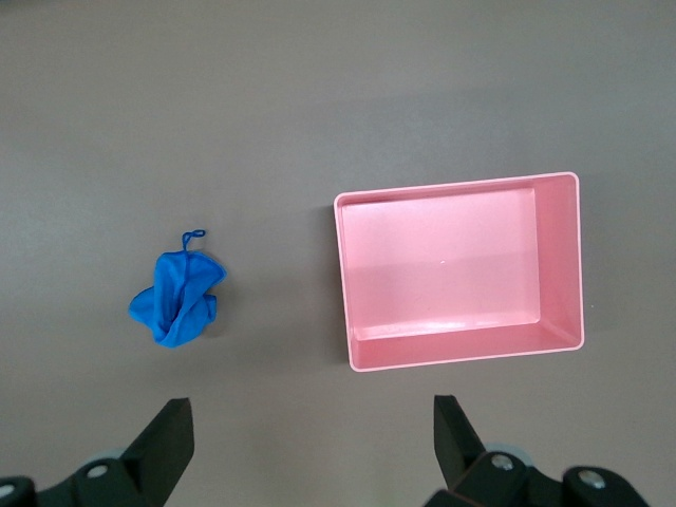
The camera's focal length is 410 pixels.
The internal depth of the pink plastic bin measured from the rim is 8.6 cm.
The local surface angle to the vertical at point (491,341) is 6°.
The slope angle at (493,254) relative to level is 1°.
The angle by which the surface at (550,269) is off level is 83°.
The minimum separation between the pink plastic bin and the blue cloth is 17.2 cm.
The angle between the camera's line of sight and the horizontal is 84°.
